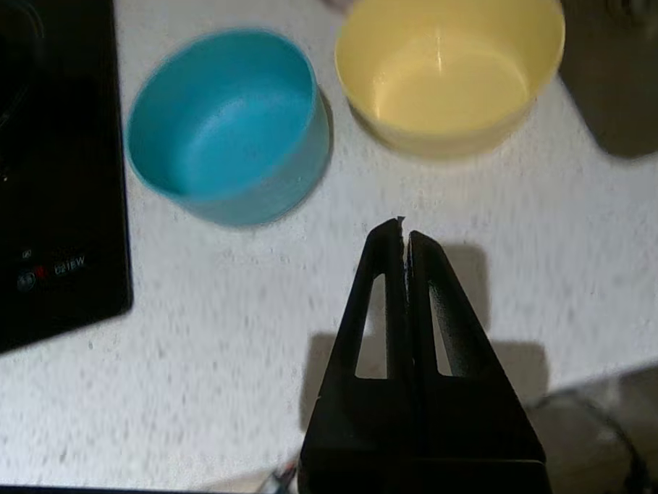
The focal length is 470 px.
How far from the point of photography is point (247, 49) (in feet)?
0.951

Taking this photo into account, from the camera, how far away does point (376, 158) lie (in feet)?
0.933

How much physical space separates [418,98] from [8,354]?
30.0cm

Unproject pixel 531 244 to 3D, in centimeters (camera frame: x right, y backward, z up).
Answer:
(10.7, -24.1, 0.1)

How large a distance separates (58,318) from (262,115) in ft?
0.587

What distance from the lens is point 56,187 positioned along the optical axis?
33.4cm

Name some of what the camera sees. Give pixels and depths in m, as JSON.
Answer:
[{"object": "blue bowl", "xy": [231, 126], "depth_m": 0.314}]

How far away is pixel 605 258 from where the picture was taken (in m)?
0.230

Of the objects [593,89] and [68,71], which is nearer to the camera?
[593,89]

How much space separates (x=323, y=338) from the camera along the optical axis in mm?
253

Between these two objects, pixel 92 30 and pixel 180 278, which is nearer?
pixel 180 278

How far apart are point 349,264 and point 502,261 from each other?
0.269 ft

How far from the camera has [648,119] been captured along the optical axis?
0.822ft

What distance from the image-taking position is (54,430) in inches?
10.74

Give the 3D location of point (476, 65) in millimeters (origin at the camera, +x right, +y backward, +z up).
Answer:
(92, -288, 112)

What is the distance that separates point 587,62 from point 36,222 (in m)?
0.367

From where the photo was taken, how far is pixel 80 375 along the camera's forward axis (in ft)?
0.921
